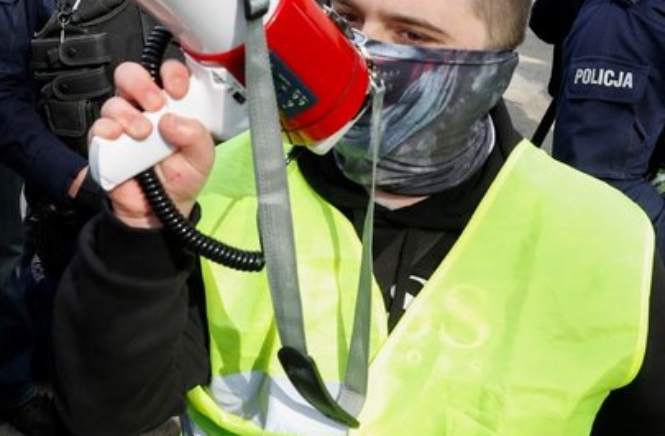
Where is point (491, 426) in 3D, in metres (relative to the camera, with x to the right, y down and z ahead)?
(0.22, 0.29, 1.55)

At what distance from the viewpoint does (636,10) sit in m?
2.48

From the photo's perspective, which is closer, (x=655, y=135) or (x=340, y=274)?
(x=340, y=274)

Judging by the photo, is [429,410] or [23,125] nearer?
[429,410]

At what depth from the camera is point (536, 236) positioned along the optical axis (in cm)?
158

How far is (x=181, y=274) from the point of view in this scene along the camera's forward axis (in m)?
1.44

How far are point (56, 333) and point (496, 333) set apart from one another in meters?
0.61

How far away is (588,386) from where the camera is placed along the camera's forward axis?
1.57 m

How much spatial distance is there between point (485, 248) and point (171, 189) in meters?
0.49

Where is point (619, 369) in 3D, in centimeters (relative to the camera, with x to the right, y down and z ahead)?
(40, 21, 157)

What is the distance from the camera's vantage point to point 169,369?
1.60m

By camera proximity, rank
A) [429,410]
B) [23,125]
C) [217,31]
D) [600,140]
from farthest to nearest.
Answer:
[23,125] → [600,140] → [429,410] → [217,31]

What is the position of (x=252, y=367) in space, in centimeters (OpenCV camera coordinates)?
(-11, 21, 160)

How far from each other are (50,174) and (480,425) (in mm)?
1751

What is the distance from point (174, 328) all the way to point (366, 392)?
272mm

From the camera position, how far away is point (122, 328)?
147 cm

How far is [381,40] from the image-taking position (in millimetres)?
1633

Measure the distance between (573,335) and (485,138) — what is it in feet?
1.12

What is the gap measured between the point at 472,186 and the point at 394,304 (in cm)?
22

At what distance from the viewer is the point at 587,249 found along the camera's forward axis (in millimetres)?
1580

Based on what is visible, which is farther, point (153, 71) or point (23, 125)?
point (23, 125)

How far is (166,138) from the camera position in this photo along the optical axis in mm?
1258

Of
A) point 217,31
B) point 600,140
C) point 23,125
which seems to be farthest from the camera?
point 23,125
